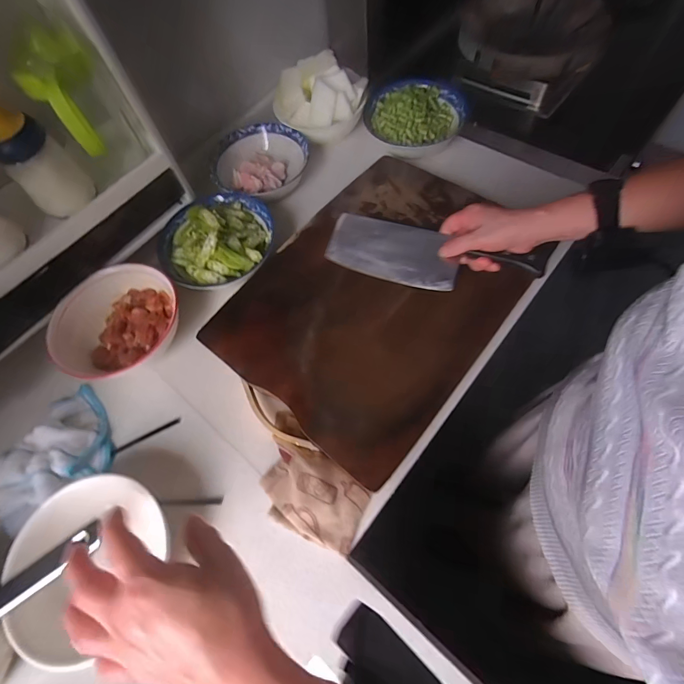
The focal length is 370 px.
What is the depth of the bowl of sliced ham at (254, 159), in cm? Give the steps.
Opposite edges: (215, 162), (307, 162)
True size ≈ 16.1 cm
Apparent size = 307 − 215 = 92 px
Depth = focal length × true size / apparent size = 370 × 16.1 / 92 = 64.8 cm
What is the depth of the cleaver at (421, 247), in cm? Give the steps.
Opposite edges: (328, 242), (543, 274)
True size ≈ 28.6 cm
Apparent size = √((543 − 328)² + (274 − 242)²) = 217 px
Depth = focal length × true size / apparent size = 370 × 28.6 / 217 = 48.8 cm
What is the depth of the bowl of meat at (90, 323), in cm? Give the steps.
Opposite edges: (48, 322), (177, 321)
True size ≈ 17.9 cm
Apparent size = √((177 − 48)² + (322 − 321)²) = 129 px
Depth = focal length × true size / apparent size = 370 × 17.9 / 129 = 51.3 cm
